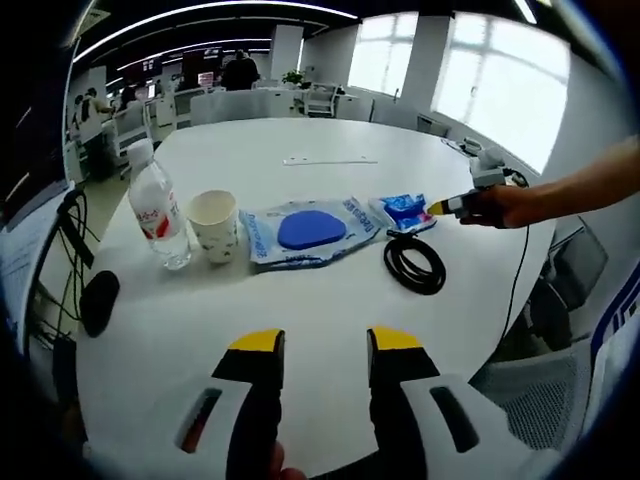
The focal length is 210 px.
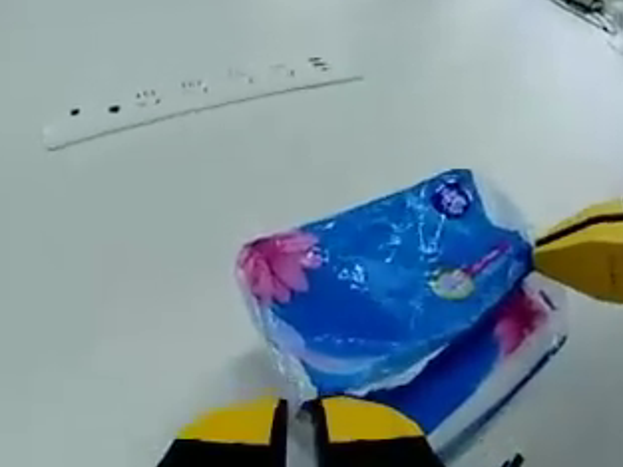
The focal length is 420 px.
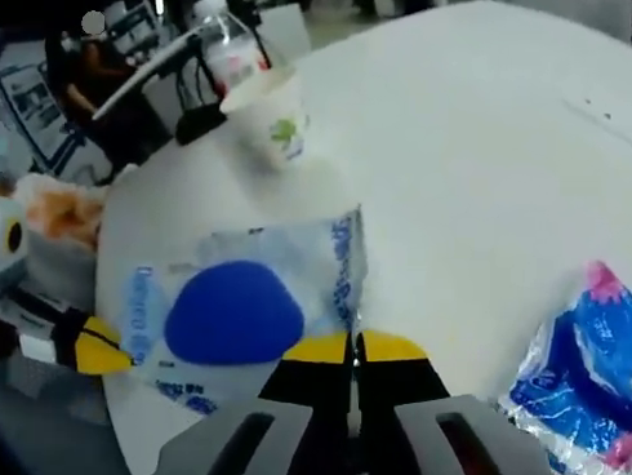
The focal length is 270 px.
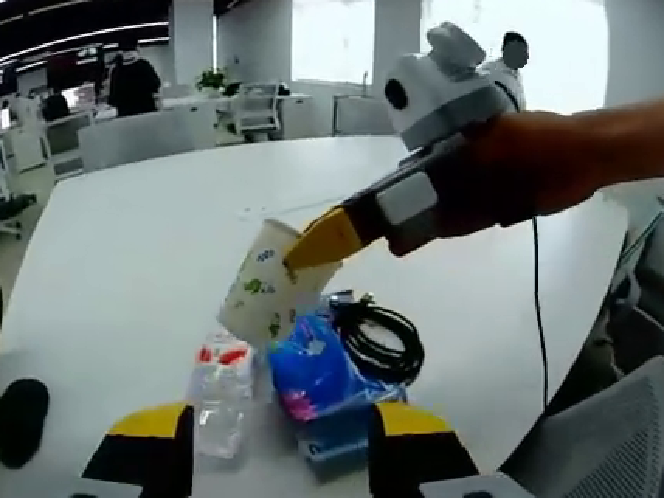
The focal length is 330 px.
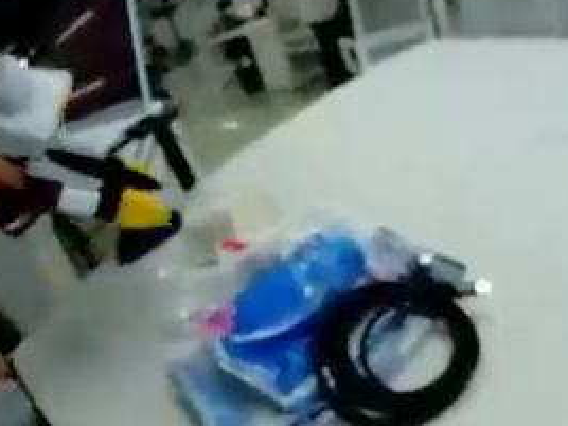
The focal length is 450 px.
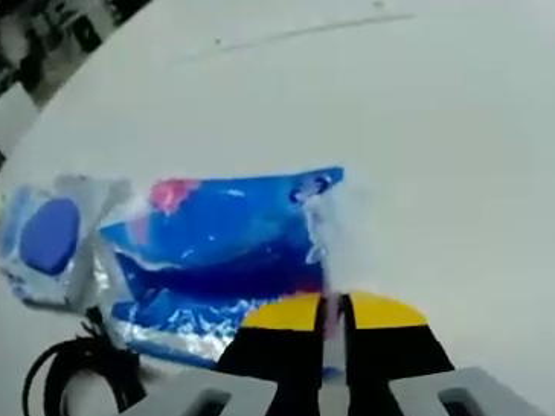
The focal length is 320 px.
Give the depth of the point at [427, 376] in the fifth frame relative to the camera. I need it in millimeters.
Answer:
251
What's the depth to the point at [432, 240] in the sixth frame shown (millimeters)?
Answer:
135
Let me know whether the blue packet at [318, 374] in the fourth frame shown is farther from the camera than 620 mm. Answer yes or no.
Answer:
no
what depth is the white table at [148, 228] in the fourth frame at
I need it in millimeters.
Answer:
544
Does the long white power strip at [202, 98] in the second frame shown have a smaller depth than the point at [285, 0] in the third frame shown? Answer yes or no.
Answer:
yes
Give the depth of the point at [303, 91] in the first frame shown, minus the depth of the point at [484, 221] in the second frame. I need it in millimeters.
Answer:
2483
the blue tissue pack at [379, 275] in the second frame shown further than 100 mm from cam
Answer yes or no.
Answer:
yes
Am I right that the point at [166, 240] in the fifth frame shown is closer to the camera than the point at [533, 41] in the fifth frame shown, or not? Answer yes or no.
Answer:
yes
